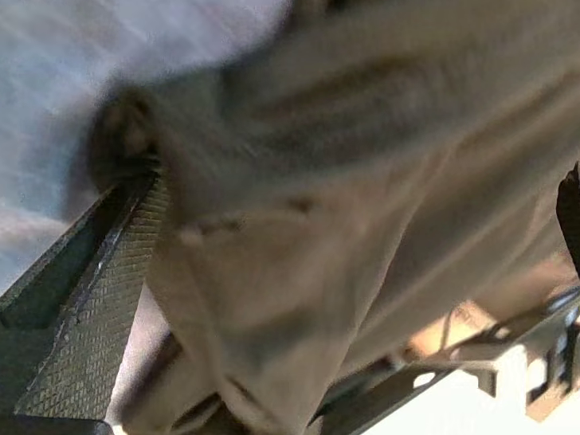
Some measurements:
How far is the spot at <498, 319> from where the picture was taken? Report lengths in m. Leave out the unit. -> 0.570
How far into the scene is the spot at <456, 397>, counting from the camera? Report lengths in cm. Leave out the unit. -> 48.5
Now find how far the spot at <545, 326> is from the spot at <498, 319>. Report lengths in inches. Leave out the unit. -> 2.0
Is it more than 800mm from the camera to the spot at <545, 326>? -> no
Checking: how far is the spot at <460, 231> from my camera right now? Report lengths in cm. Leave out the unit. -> 20.2
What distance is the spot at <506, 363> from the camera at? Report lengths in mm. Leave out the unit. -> 519
